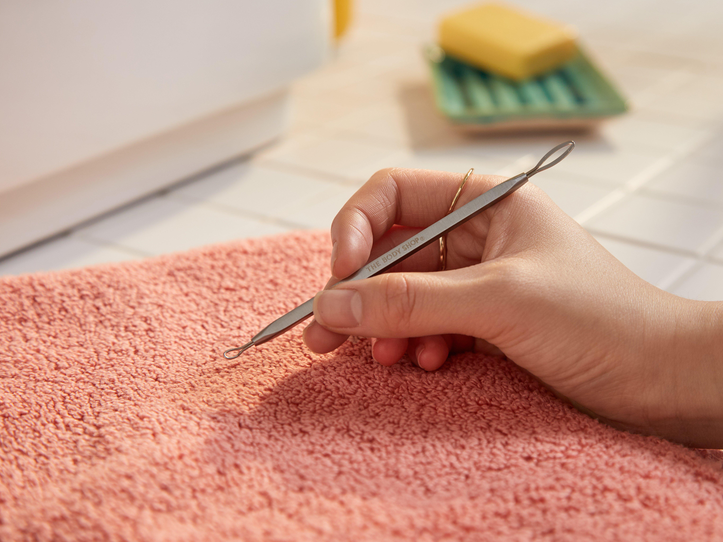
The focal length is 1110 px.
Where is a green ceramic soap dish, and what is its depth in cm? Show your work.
Location: (524, 97)
Edges: (434, 91), (624, 102)
Apparent size = sqrt((624 - 434)^2 + (102 - 91)^2) = 190 px
Real size: about 11.5 cm
Distance = focal length * real size / apparent size = 1110 * 11.5 / 190 = 67.2 cm
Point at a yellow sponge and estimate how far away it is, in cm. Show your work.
Location: (505, 39)
Edges: (439, 29), (574, 52)
Apparent size = sqrt((574 - 439)^2 + (52 - 29)^2) = 137 px
Real size: about 8.8 cm
Distance = focal length * real size / apparent size = 1110 * 8.8 / 137 = 71.3 cm
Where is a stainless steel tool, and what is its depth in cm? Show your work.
Location: (410, 245)
Edges: (225, 357), (573, 144)
Apparent size = sqrt((573 - 225)^2 + (357 - 144)^2) = 408 px
Real size: about 13.1 cm
Distance = focal length * real size / apparent size = 1110 * 13.1 / 408 = 35.6 cm
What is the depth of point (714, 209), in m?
0.540
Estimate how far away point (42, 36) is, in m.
0.464
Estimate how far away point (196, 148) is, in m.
0.587
